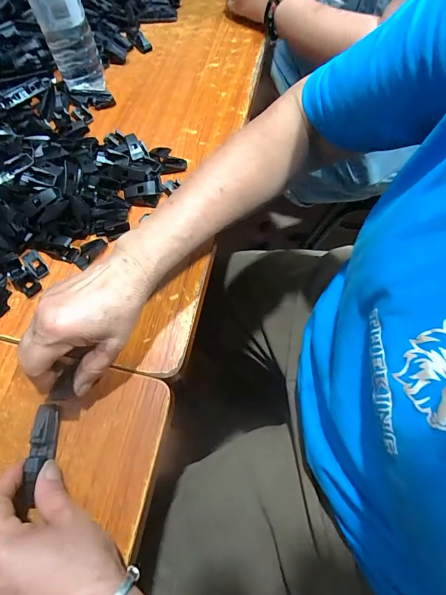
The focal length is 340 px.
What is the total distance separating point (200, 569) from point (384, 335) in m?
0.322

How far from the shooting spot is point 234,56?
530 millimetres

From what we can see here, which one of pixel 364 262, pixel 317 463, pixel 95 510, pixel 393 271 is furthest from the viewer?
pixel 317 463

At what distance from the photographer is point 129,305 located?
0.908 feet

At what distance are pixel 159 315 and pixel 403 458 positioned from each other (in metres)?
0.228

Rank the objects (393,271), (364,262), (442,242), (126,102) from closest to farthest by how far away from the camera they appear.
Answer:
1. (442,242)
2. (393,271)
3. (364,262)
4. (126,102)

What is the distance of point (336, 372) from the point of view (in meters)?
0.316

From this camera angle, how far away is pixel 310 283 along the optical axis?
481mm

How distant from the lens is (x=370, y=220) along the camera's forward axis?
0.296 meters

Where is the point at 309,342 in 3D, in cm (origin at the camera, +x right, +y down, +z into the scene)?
(9.2, 4.6, 38.9)

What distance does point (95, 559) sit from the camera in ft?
0.755

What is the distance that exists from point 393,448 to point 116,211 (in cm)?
34.3

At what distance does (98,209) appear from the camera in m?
0.386

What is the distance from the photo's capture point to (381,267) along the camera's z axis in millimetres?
248

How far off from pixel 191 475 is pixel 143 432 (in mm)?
166

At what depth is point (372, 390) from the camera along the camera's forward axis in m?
0.261

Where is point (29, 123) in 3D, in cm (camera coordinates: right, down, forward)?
(-28.8, -26.0, 45.7)

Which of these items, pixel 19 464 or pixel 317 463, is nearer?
pixel 19 464

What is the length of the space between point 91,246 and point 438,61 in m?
0.344

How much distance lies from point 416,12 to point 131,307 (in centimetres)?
28.1

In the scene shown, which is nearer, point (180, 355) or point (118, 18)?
point (180, 355)

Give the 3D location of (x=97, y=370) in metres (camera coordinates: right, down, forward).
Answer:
(-0.108, 0.060, 0.290)

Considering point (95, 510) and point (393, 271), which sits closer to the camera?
point (393, 271)
